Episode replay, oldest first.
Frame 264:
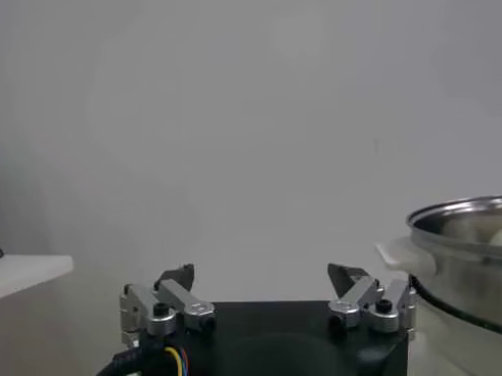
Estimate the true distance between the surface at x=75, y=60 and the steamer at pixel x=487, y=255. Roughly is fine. roughly 0.74 meters
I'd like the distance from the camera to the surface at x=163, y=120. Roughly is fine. roughly 0.67 meters
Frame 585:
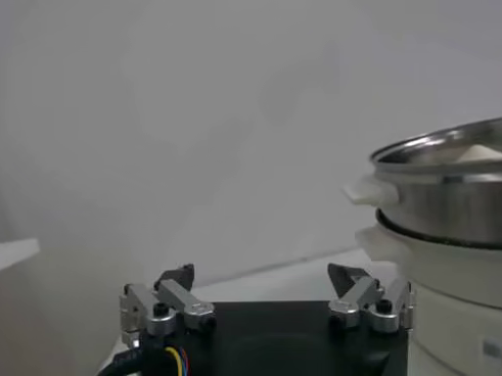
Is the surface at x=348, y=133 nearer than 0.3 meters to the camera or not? no
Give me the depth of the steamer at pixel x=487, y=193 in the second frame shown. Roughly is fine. roughly 0.25 meters
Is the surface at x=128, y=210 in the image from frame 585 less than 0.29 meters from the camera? no
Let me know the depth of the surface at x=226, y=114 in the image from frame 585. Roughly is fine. roughly 0.65 meters
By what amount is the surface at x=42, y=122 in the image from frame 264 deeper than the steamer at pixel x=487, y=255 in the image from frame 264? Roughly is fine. roughly 0.42 meters
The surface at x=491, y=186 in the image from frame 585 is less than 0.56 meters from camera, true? yes
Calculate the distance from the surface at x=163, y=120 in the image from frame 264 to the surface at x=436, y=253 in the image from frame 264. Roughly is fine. roughly 0.53 meters
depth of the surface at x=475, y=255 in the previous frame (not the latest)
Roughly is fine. roughly 0.27 meters
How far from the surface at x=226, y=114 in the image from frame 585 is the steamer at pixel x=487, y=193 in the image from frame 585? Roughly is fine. roughly 0.48 meters
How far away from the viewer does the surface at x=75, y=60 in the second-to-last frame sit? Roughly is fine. roughly 0.66 meters
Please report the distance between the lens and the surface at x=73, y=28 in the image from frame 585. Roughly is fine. roughly 0.61 meters
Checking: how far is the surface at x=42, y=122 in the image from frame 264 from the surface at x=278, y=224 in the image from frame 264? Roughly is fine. roughly 0.53 meters
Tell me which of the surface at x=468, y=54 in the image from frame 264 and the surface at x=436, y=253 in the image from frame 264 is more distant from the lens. the surface at x=468, y=54 in the image from frame 264
